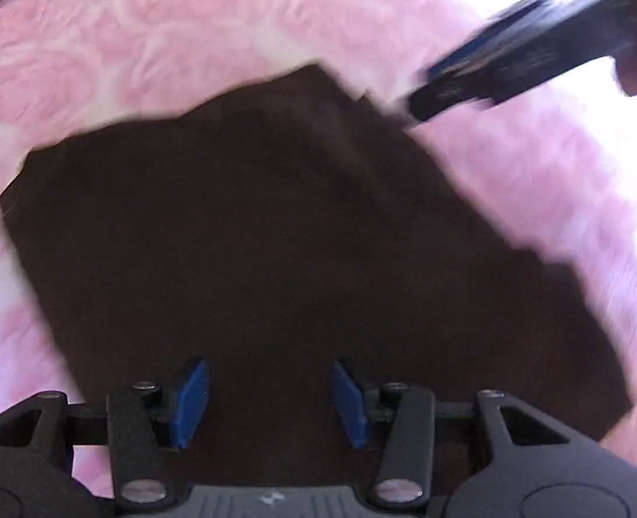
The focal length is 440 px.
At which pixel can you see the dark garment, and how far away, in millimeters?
[257,239], 220 millimeters

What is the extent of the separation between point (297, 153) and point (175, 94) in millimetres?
111

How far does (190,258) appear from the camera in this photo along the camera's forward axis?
21.0 cm

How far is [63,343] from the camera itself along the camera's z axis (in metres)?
0.186

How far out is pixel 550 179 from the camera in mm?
300

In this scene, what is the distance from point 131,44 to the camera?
0.302 m

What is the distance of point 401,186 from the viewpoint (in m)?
0.248

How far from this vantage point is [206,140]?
24.6 cm

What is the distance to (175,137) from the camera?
9.67 inches

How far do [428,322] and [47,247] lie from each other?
20.4 cm

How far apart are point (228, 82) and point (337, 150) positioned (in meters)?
0.108

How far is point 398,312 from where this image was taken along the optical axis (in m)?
0.209

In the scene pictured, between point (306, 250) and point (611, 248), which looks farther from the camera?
point (611, 248)

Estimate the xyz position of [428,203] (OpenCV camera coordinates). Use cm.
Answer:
(6.4, -3.2, 24.5)

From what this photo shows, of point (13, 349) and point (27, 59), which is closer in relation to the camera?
point (13, 349)

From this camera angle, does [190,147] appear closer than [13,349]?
No

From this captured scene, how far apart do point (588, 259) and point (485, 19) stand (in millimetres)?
295

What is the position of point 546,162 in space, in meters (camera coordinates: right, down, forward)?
(0.185, -0.077, 0.310)
